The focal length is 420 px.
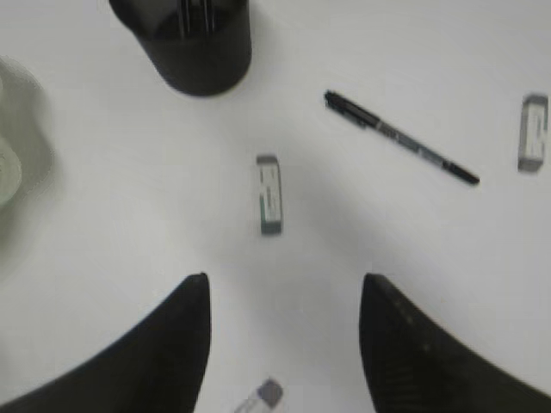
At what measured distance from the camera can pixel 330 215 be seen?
1.071ft

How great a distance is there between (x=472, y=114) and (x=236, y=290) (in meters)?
0.230

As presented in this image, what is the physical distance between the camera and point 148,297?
1.048ft

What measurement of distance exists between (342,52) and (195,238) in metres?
0.191

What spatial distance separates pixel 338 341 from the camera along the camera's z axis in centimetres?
31.2

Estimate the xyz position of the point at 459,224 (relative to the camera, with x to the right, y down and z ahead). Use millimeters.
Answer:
(136, 24, 323)

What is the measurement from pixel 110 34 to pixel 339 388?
332mm

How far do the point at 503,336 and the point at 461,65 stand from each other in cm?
21.1

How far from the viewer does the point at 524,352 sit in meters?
0.308

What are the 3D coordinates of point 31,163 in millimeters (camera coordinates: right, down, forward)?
(-196, -24, 336)

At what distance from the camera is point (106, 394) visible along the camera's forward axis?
6.5 centimetres

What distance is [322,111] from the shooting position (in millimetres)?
340

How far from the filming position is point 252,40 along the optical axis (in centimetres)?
35.1

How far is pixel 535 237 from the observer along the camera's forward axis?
32.1cm
